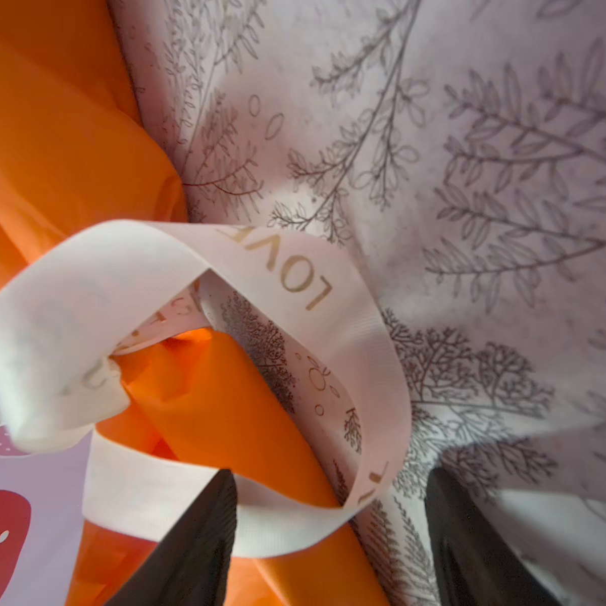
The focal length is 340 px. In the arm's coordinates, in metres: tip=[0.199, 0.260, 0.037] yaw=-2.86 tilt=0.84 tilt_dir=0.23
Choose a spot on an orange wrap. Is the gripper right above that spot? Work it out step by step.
Orange wrap: pixel (6, 152)
Going straight down, the gripper lands at: (356, 464)
Gap right in the image ≈ -0.103 m
Gap up in the image ≈ 0.079 m
Image right, in the arm's axes = (cos(yaw), sin(yaw)) = (cos(-2.86), sin(-2.86)) = (-0.961, -0.278)
Image up, in the arm's axes = (-sin(yaw), cos(yaw)) = (0.278, -0.961)
Move = gap right × image right + gap up × image up = -0.103 × (-0.961, -0.278) + 0.079 × (0.278, -0.961) = (0.121, -0.047) m
Goal = tip + move = (0.199, 0.260) + (0.121, -0.047) = (0.320, 0.213) m
Distance to move = √(0.121² + (-0.047)²) = 0.130 m
Lined up (within 0.02 m)? 0.130 ≥ 0.02, so no
